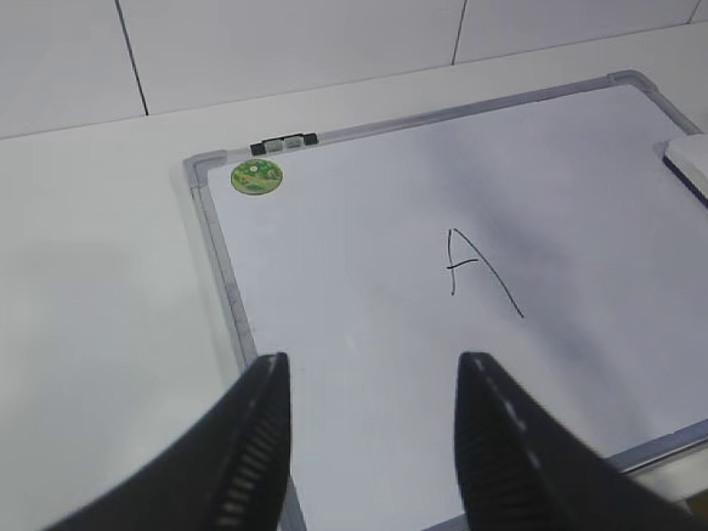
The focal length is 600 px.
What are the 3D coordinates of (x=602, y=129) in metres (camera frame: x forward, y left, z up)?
(0.719, -0.302, 0.165)

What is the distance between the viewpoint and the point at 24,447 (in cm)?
45.8

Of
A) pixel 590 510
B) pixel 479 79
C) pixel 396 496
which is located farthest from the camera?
pixel 479 79

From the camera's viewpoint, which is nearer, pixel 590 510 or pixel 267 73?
pixel 590 510

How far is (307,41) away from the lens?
70.2cm

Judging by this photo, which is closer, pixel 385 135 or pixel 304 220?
pixel 304 220

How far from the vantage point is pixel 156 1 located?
611mm

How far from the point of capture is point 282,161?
0.666m

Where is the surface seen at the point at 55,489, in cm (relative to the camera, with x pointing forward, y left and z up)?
(44.0, 21.2, -15.9)

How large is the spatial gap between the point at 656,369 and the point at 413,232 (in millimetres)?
249

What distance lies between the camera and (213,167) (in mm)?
655

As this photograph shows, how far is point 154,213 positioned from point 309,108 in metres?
0.235

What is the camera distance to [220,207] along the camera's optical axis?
61.7 centimetres

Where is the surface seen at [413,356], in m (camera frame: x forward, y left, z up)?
(0.513, -0.051, -0.078)

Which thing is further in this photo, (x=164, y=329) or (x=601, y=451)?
(x=164, y=329)

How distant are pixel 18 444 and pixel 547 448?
479 mm

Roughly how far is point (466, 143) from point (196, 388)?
40.8 centimetres

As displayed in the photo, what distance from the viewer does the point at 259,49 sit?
0.689 meters

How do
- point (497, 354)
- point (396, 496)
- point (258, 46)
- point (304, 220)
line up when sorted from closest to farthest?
point (396, 496), point (497, 354), point (304, 220), point (258, 46)

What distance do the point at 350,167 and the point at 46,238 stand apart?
1.031ft

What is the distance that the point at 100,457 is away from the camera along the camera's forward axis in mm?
455

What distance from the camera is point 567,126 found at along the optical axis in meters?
0.720

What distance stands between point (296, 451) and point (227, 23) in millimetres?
460
